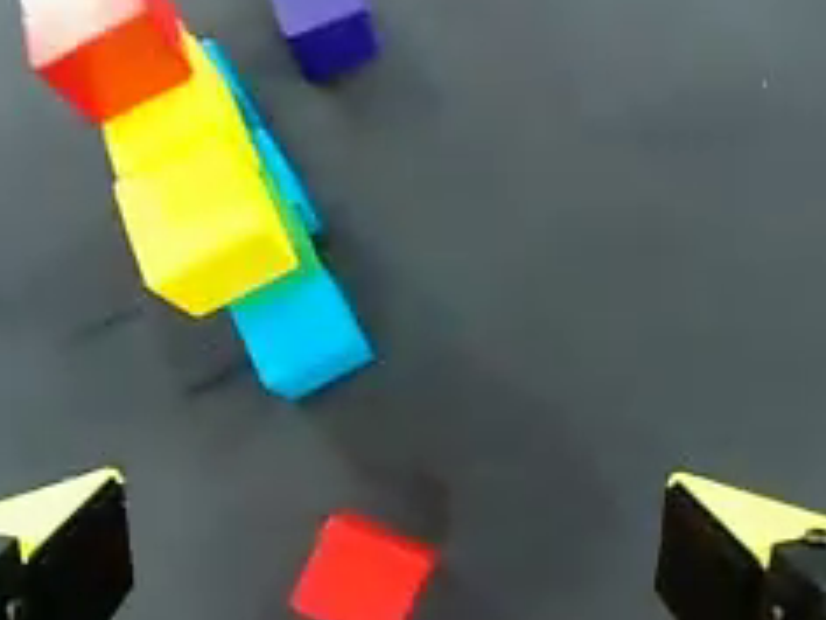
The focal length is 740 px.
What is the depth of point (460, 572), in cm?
20.9
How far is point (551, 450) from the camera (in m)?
0.22
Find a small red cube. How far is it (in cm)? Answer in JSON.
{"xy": [362, 583], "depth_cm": 18.5}
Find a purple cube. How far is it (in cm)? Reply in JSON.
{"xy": [323, 8], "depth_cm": 25.1}
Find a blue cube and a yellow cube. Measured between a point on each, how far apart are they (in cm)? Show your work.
Blue cube: pixel (306, 341), depth ~ 21.1 cm
Yellow cube: pixel (204, 225), depth ~ 16.2 cm
Offset in the image plane ~ 3.8 cm
Depth offset = 21.1 - 16.2 = 4.9 cm
Straight-line distance = sqrt(offset in the image plane**2 + depth offset**2) = sqrt(3.8**2 + 4.9**2) = 6.2 cm
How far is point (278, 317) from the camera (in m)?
0.21
